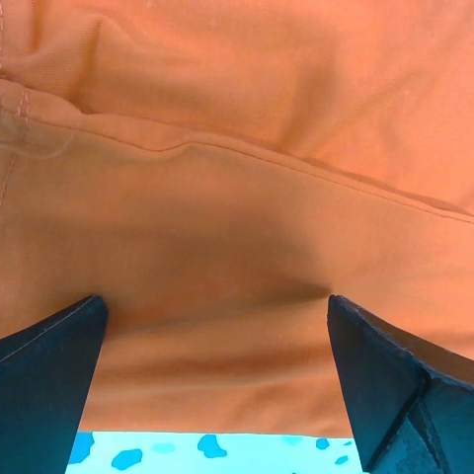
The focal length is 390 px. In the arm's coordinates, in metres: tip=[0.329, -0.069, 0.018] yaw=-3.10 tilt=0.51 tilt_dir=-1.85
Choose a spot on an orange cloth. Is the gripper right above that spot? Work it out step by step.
Orange cloth: at (219, 165)
Where the gripper would land: (214, 303)
Offset right in the image ≈ 0.003 m
Offset up in the image ≈ 0.052 m
Image right, in the arm's axes = (cos(yaw), sin(yaw)) = (cos(-3.10), sin(-3.10)) = (-0.999, -0.042)
Image up, in the arm's axes = (-sin(yaw), cos(yaw)) = (0.042, -0.999)
Move = offset right × image right + offset up × image up = 0.003 × (-0.999, -0.042) + 0.052 × (0.042, -0.999) = (-0.001, -0.052) m
Target = tip + move = (0.329, -0.069) + (-0.001, -0.052) = (0.328, -0.121) m
Distance to move = √((-0.001)² + (-0.052)²) = 0.052 m
Lined up (within 0.02 m)? 0.052 ≥ 0.02, so no
